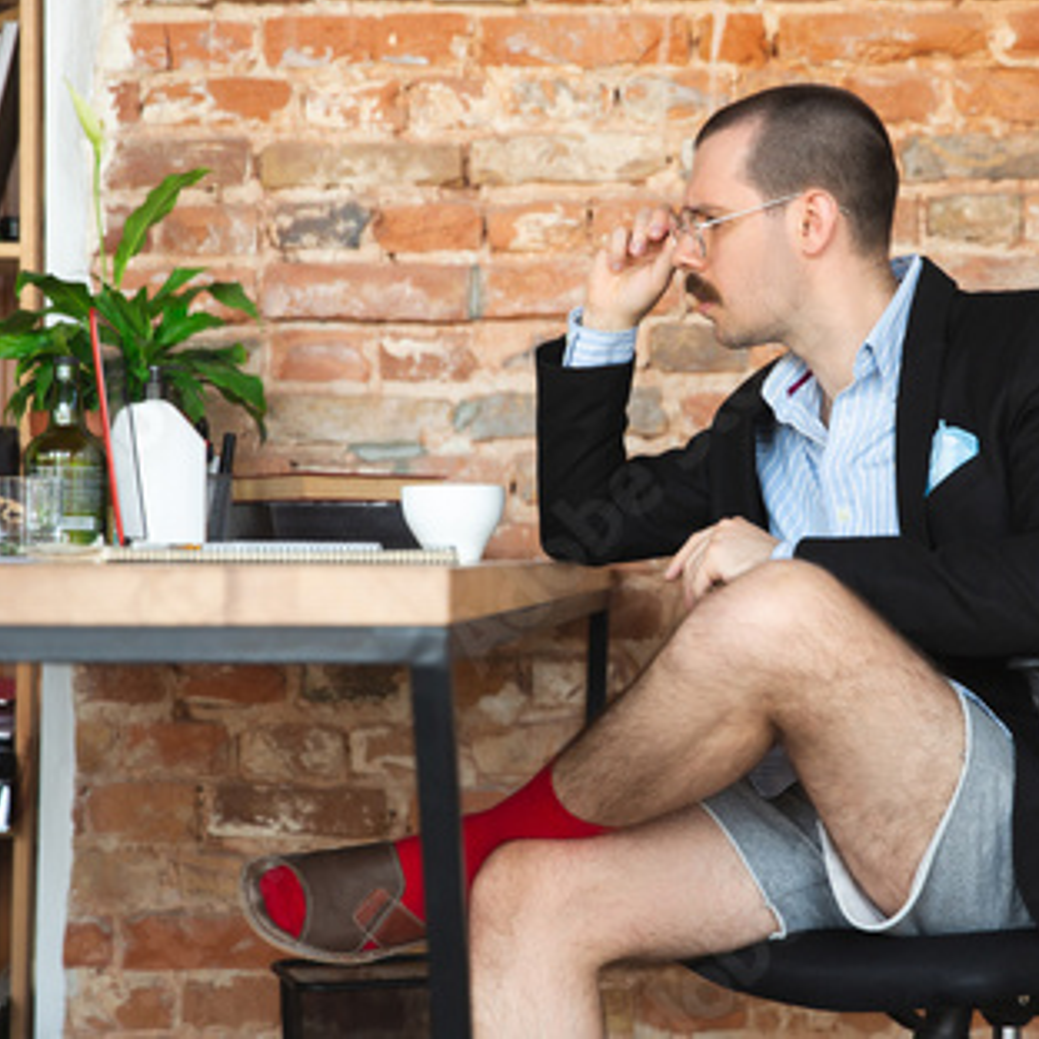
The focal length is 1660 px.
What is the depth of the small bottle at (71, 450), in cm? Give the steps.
Opposite edges: (61, 355), (67, 543)
True size ≈ 21.2 cm
Apparent size = √((67 - 61)² + (543 - 355)²) = 188 px
Depth = focal length · true size / apparent size = 1660 · 21.2 / 188 = 187.2 cm
